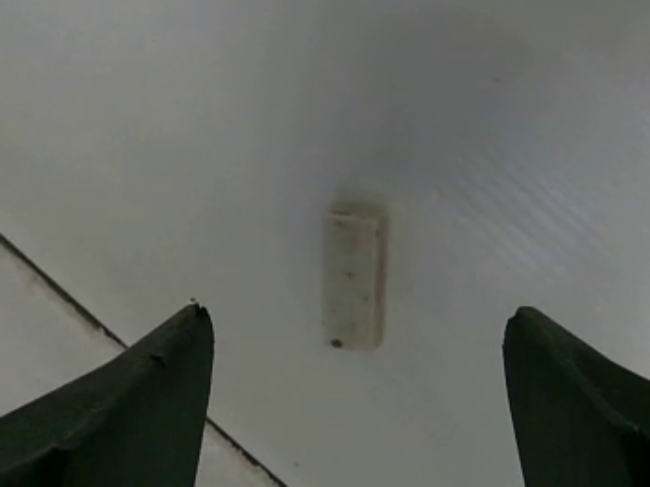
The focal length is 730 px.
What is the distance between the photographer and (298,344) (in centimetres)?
28.8

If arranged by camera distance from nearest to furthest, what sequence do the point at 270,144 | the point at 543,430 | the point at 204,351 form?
the point at 543,430
the point at 204,351
the point at 270,144

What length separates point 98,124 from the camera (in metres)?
0.287

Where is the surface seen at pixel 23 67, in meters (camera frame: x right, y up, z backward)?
(-0.119, 0.070, -0.291)

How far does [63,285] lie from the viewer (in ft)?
1.085

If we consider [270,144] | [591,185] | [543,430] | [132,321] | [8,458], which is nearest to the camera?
[8,458]

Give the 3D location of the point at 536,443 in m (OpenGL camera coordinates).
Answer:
(0.036, -0.034, -0.122)

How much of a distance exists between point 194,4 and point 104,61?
0.157ft

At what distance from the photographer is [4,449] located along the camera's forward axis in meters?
0.081

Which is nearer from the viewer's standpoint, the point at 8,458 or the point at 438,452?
the point at 8,458

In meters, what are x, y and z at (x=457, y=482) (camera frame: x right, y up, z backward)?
(0.051, -0.093, -0.283)

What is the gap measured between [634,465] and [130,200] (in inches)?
9.74

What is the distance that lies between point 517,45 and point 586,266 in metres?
0.073

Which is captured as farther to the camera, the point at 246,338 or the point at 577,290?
the point at 246,338

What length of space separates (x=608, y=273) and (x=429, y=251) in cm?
5.9

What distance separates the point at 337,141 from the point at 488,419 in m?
0.116

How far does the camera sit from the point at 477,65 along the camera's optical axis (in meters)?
0.216

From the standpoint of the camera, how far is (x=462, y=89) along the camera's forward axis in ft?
0.725

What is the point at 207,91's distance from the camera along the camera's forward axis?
0.852 ft

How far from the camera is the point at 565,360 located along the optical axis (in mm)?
109

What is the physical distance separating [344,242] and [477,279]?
47mm

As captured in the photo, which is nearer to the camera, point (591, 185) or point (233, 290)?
point (591, 185)

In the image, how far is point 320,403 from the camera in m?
0.296
